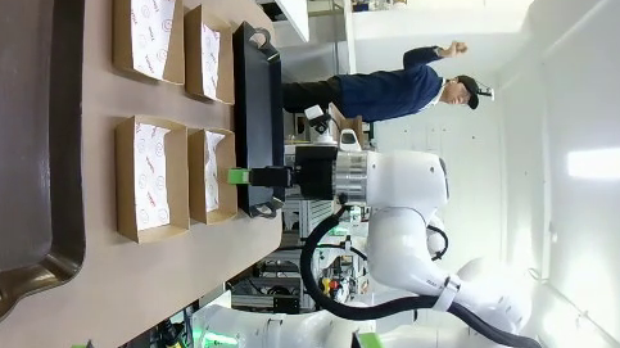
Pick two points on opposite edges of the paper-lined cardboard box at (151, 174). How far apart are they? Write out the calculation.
Actual size ≈ 15.4 cm
Edges: (150, 117), (153, 240)
Size in pixels = √((153 - 150)² + (240 - 117)²) = 123 px
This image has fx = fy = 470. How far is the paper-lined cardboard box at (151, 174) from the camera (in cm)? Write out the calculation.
Depth = focal length × actual size / size in pixels = 470 × 15.4 / 123 = 58.8 cm
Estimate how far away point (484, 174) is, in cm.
448.6
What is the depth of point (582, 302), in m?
2.481
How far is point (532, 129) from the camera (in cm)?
349.3
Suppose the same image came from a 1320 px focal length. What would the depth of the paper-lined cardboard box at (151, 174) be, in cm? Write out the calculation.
Depth = focal length × actual size / size in pixels = 1320 × 15.4 / 123 = 165.3 cm
